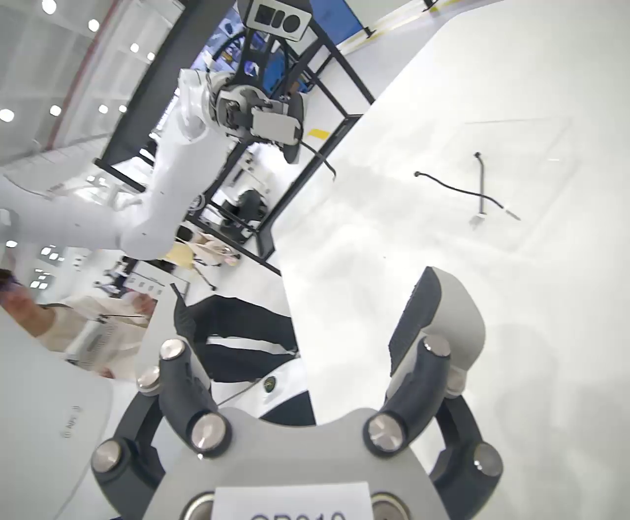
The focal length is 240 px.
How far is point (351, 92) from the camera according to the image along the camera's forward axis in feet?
6.787

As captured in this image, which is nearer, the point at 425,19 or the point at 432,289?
the point at 432,289

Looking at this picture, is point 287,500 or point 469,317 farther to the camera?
point 469,317

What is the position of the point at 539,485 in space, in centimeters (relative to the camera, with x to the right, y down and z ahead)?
(12.7, 12.7, 11.5)

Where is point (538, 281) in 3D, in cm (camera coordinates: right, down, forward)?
(16.5, 2.0, 16.5)

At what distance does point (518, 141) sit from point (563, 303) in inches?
6.74

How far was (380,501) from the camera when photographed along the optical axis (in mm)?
49

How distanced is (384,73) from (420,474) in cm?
246.8

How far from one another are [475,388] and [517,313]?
6.1 centimetres

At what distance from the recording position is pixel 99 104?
10.147 feet

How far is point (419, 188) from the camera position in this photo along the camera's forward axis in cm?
29.7

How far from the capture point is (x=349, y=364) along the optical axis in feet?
0.804

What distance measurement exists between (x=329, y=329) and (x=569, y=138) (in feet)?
0.974

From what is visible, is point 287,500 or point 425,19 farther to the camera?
point 425,19

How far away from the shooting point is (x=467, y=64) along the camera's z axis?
0.346m

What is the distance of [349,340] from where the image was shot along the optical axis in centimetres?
25.9

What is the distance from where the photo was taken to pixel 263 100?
0.223 meters
